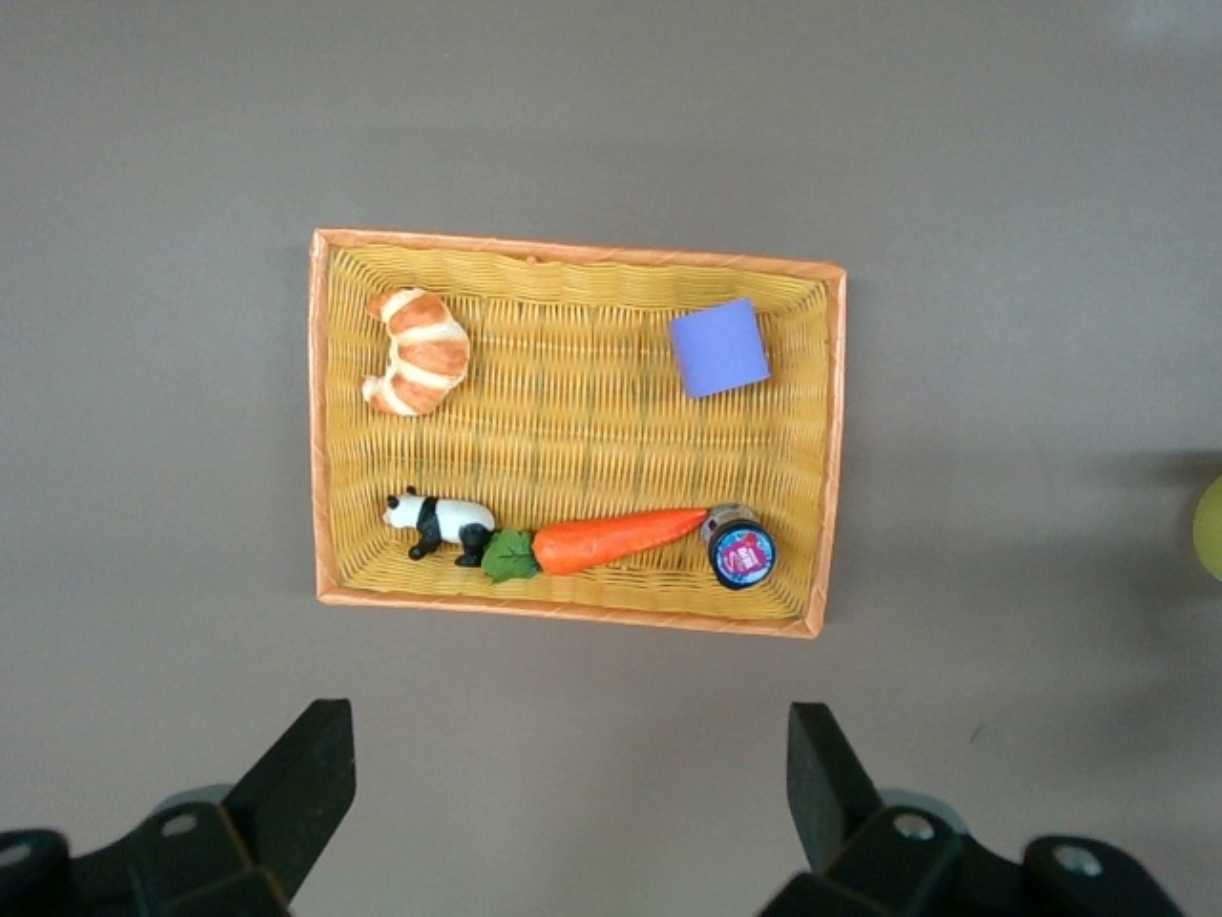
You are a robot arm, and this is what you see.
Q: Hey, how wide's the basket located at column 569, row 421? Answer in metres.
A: 0.279 m
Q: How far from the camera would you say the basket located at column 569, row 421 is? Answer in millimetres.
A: 616 mm
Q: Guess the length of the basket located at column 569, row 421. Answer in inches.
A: 15.7 in
